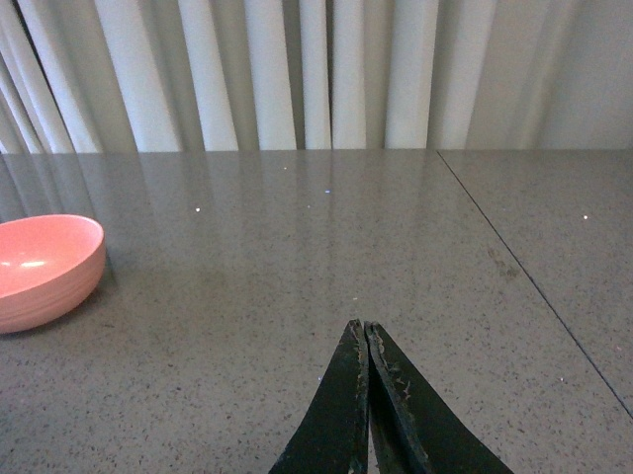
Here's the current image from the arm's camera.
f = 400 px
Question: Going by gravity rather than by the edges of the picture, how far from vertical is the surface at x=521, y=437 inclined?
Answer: roughly 90°

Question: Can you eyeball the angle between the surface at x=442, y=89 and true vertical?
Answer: roughly 2°

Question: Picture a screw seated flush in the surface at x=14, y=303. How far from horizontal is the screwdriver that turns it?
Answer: roughly 14°

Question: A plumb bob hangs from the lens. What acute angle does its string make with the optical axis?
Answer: roughly 61°

